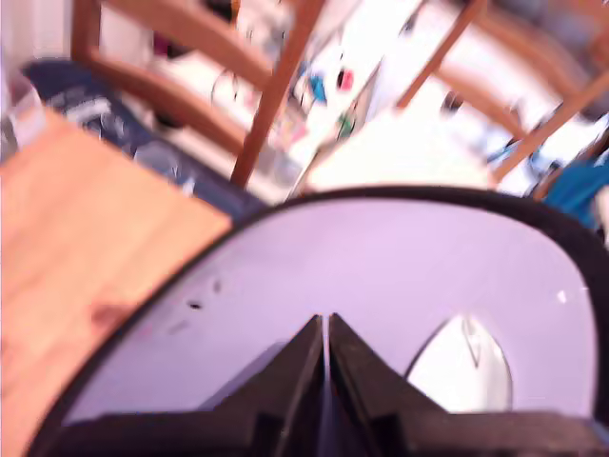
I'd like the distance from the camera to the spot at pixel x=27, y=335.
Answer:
0.379 meters
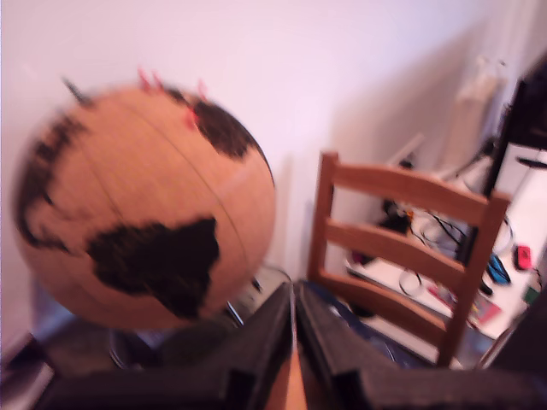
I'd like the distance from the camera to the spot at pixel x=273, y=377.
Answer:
0.092 meters
